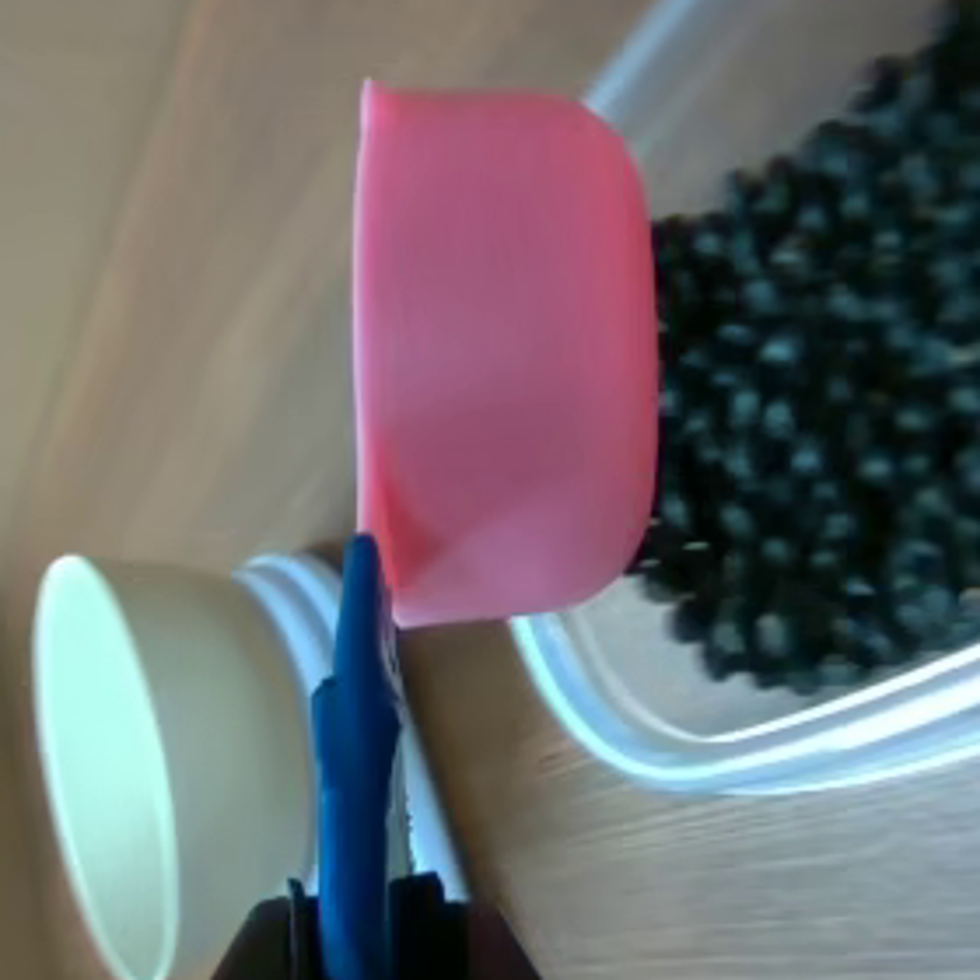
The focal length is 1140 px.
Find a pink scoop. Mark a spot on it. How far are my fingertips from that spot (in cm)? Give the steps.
Where the fingertips would meet: at (384, 957), depth ~ 9.5 cm
Pink scoop: at (505, 267), depth ~ 13.0 cm
Ahead = object depth - fingertip depth = 13.0 - 9.5 = 3.5 cm
Right of the fingertips ~ 1.4 cm
Down from the fingertips ~ -6.6 cm
Total distance = sqrt(ahead**2 + right**2 + down**2) = sqrt(3.5**2 + 1.4**2 + (-6.6)**2) = 7.6 cm
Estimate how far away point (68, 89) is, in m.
0.55
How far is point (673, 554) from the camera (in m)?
0.23
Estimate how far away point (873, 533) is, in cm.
19.7
